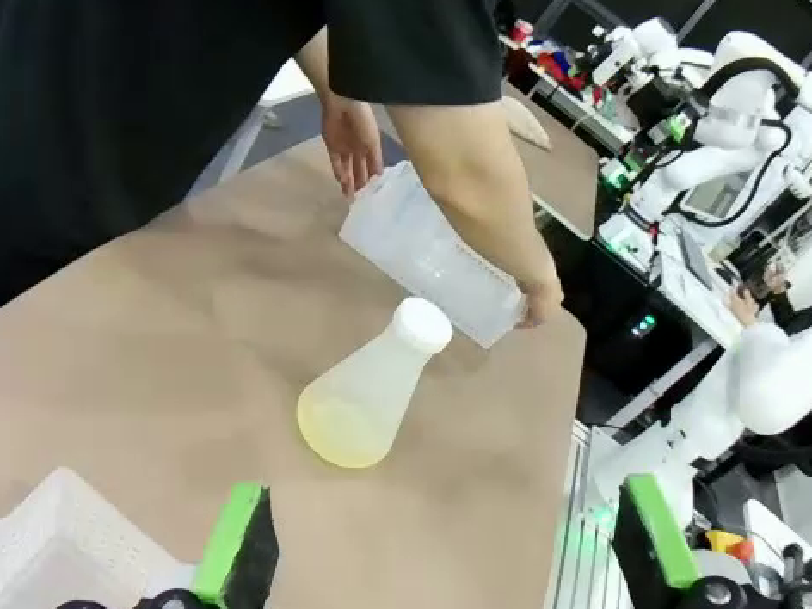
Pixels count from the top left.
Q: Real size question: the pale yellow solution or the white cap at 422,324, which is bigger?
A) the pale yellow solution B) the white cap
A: A
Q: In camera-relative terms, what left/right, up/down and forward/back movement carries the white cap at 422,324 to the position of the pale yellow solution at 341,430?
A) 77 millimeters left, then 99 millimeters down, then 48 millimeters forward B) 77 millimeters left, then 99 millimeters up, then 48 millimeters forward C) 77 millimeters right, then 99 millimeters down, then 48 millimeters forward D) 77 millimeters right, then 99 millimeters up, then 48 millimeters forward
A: A
